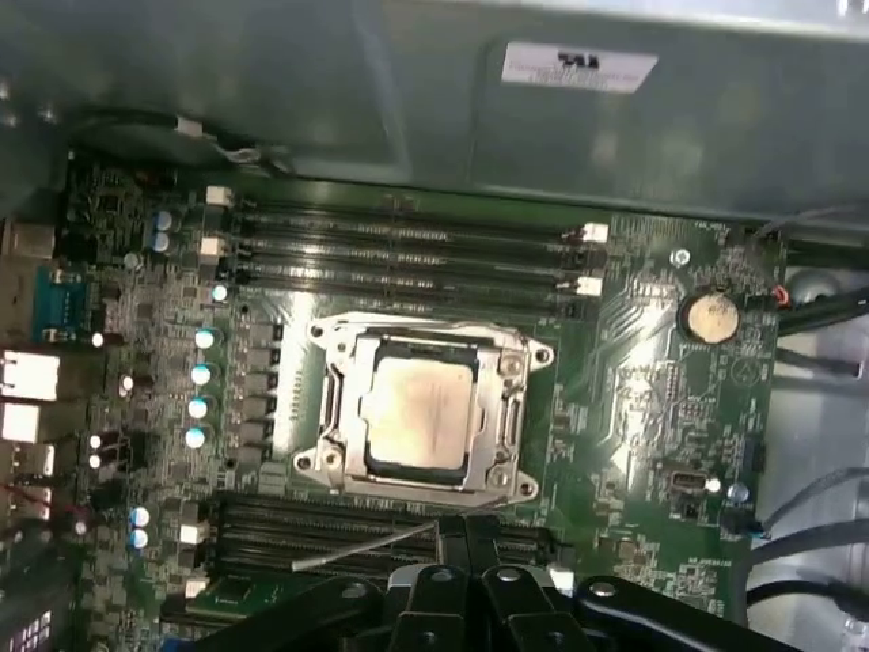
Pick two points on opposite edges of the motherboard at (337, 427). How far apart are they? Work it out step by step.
True size: about 28.8 cm
Opposite edges: (87, 403), (761, 468)
Size in the image = sqrt((761 - 87)^2 + (468 - 403)^2) = 677 px
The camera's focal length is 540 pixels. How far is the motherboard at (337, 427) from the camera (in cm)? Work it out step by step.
Depth = focal length * true size / size in the image = 540 * 28.8 / 677 = 23.0 cm
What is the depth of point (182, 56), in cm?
13.4
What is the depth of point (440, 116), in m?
0.150
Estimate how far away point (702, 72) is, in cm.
11.0
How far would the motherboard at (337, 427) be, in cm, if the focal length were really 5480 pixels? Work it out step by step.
Depth = focal length * true size / size in the image = 5480 * 28.8 / 677 = 233.1 cm
